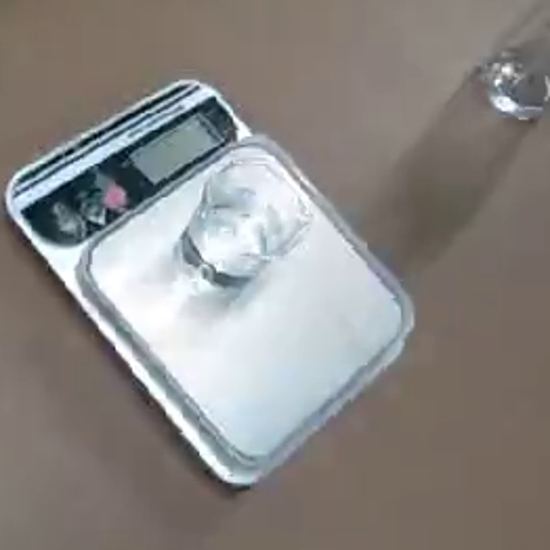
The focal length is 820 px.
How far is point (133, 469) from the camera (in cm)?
41.9
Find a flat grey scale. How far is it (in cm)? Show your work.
Pixel: (252, 311)
Opposite edges: (100, 124), (335, 415)
Size in pixels = sqrt((335 - 100)**2 + (415 - 124)**2) = 374 px
Physical size ~ 20.5 cm
Distance = focal length * physical size / size in pixels = 820 * 20.5 / 374 = 44.9 cm
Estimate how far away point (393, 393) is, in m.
0.481
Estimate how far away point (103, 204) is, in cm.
43.6
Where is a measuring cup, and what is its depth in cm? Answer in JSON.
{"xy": [246, 219], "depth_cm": 44.4}
